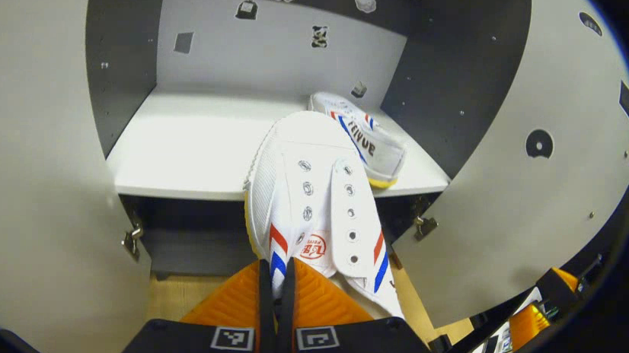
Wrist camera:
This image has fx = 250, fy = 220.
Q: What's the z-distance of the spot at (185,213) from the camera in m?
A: about 0.371m
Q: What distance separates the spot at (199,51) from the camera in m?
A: about 0.330m
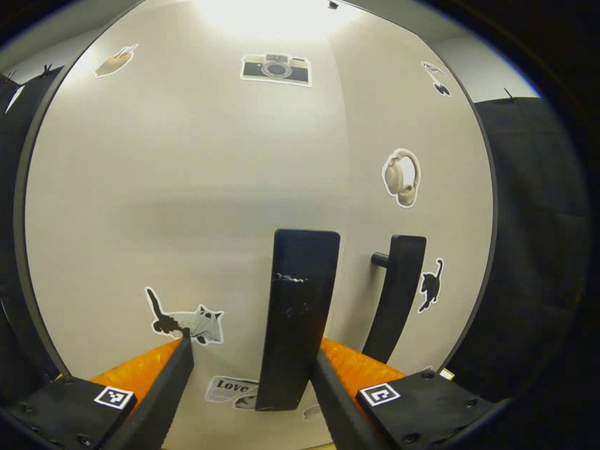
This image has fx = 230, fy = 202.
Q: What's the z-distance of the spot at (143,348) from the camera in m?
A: about 0.126m
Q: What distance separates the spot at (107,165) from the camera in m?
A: about 0.112m
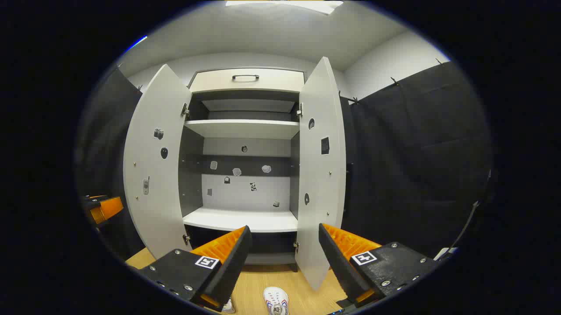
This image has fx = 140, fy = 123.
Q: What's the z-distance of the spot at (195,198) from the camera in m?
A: about 0.546m
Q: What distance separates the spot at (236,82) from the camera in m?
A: about 0.467m
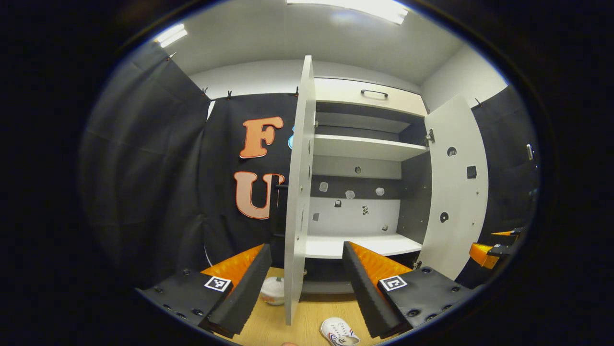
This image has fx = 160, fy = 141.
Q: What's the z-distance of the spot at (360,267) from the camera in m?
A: about 0.089m
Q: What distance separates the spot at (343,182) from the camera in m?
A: about 0.766m
